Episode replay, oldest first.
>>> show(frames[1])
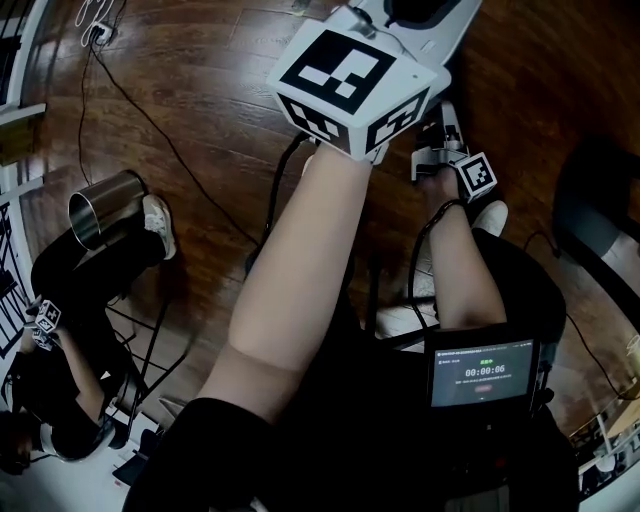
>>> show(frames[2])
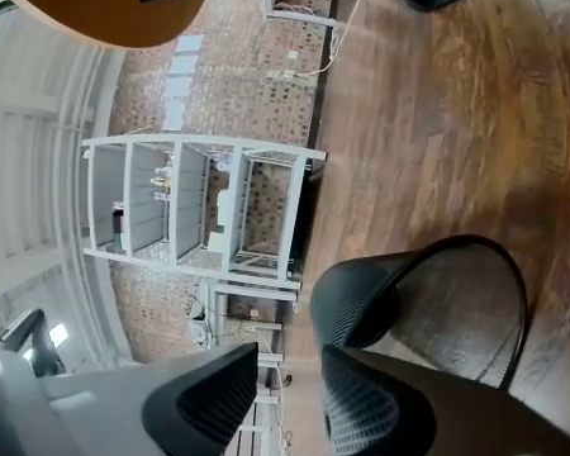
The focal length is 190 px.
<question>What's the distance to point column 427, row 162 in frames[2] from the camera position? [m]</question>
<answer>About 0.33 m.</answer>
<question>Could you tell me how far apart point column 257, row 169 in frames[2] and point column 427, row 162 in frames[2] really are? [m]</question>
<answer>About 1.57 m.</answer>
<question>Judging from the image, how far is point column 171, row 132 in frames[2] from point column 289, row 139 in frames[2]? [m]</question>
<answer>About 1.14 m.</answer>
